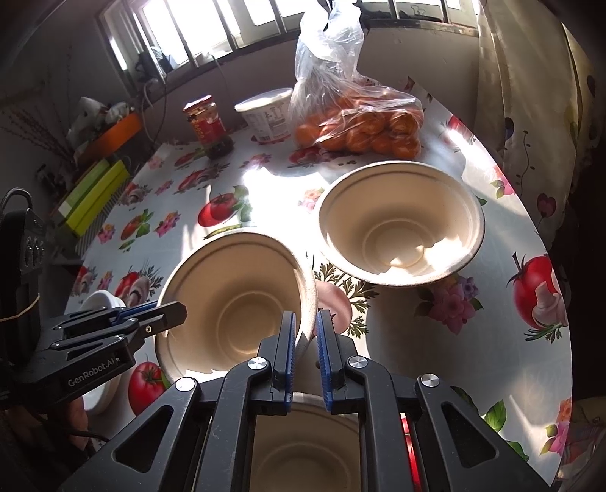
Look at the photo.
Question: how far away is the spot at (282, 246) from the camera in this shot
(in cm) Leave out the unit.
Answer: 16.2

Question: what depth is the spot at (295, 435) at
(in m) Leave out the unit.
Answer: 0.111

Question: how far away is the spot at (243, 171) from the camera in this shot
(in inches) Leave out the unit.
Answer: 14.3

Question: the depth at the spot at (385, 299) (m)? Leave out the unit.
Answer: 0.172

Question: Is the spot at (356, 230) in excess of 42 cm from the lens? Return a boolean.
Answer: false

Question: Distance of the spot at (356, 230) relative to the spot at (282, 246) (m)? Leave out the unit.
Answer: 0.077

